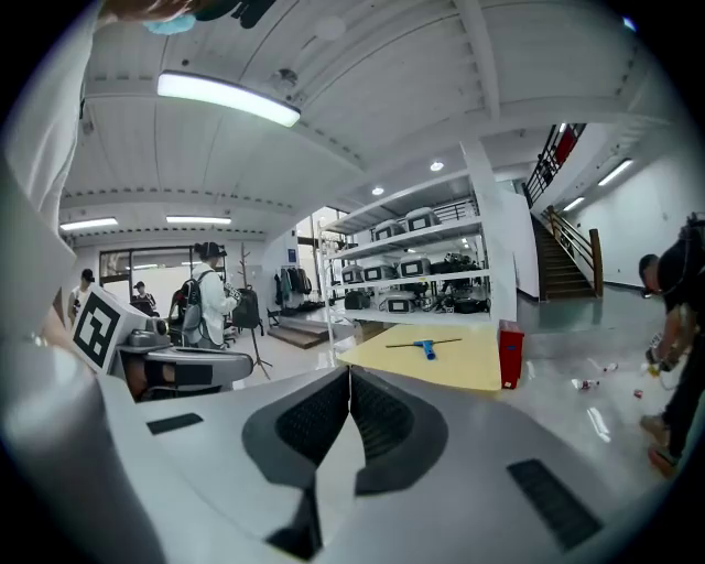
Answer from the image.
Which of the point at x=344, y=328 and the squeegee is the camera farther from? That's the point at x=344, y=328.
